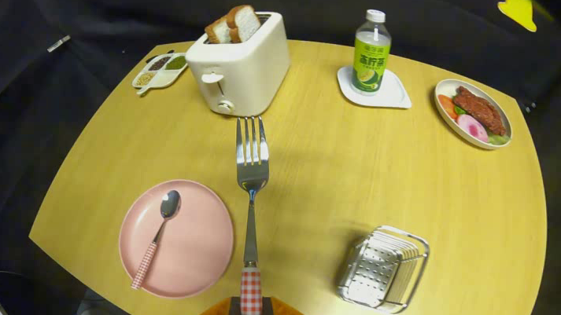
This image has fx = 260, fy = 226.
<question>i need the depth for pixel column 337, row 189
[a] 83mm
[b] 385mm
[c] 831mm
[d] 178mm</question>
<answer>b</answer>
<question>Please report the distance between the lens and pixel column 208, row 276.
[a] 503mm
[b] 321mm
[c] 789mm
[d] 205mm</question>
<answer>b</answer>
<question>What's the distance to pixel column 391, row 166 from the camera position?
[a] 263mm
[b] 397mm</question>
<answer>b</answer>
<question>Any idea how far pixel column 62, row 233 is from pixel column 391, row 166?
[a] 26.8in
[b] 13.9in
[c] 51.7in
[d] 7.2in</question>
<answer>a</answer>
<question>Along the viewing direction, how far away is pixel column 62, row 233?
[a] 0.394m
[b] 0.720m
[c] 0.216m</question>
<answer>a</answer>
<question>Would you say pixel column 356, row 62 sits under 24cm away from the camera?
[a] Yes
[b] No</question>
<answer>b</answer>
